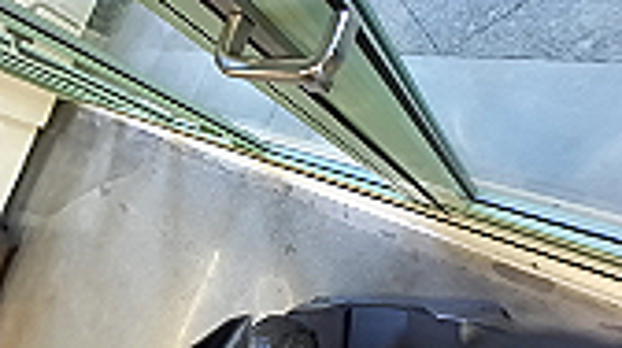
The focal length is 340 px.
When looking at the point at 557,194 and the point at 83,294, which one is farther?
the point at 83,294

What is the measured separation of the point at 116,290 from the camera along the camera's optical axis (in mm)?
2133

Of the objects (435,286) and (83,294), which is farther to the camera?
(83,294)

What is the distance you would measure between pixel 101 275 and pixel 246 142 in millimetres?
1611

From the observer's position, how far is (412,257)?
1.168m

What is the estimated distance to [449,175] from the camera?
727 millimetres

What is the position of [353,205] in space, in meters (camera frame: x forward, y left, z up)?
(1.347, -0.175, -0.128)

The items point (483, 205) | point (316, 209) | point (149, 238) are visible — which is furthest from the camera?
point (149, 238)

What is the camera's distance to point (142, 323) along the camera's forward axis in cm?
189.4

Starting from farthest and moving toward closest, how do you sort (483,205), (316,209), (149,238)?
(149,238) → (316,209) → (483,205)

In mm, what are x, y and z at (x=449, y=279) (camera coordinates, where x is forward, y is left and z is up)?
(1082, -453, -344)

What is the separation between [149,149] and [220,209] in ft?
3.081

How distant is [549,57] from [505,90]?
0.158 meters

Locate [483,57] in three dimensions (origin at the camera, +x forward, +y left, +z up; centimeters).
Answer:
(123.7, -64.2, 43.4)

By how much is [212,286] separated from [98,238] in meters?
1.327

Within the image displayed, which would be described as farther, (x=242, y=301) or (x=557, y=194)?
(x=242, y=301)

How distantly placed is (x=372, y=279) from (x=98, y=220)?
2.237 m

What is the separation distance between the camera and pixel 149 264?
6.582 feet

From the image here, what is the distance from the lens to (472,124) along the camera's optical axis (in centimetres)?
121.6

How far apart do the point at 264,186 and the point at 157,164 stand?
1017 mm

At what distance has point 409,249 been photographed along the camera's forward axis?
1.182 meters

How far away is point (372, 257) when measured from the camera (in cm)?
125.3

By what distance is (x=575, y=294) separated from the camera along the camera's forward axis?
900 mm
